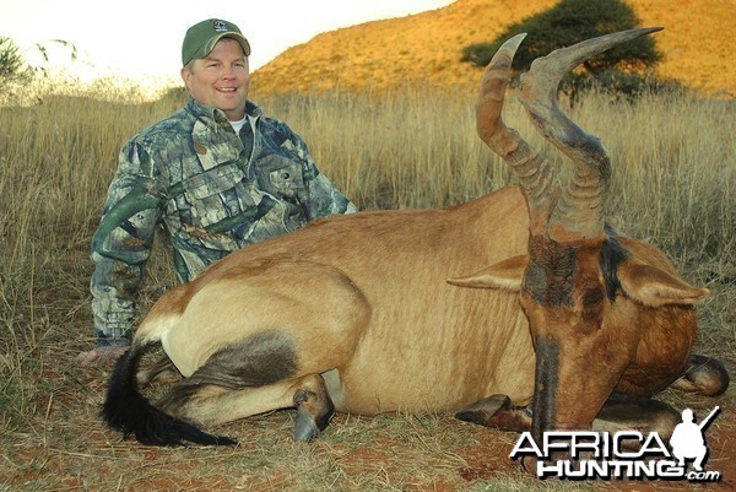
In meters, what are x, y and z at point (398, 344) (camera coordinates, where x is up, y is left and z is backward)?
(-0.49, -0.15, -4.49)

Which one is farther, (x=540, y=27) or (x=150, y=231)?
(x=540, y=27)

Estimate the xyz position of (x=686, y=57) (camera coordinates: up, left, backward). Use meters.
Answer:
(7.66, -12.91, -36.44)

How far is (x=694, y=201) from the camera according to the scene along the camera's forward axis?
8.77 metres

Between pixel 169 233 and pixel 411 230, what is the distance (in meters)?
2.04

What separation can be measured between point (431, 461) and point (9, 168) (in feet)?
24.0

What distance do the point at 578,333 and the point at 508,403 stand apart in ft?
2.98

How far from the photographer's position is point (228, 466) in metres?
4.05

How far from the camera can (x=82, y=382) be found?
5266 mm

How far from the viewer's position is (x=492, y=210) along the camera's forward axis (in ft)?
15.3

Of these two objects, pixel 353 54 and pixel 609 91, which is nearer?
pixel 609 91

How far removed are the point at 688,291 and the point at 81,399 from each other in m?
3.24

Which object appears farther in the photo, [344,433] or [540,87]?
[344,433]

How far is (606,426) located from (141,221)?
10.0 feet

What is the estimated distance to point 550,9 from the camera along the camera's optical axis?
2730 cm

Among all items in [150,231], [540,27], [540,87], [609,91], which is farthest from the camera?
[540,27]

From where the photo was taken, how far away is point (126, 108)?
13.6 meters

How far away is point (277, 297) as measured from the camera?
4391 mm

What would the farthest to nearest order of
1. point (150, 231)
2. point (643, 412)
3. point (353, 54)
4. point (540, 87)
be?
point (353, 54)
point (150, 231)
point (643, 412)
point (540, 87)

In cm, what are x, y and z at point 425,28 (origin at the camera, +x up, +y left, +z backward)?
(1113, -292, -4606)

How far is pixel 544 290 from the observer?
3689mm

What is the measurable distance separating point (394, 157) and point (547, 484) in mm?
7831

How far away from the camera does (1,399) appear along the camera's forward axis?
467 cm
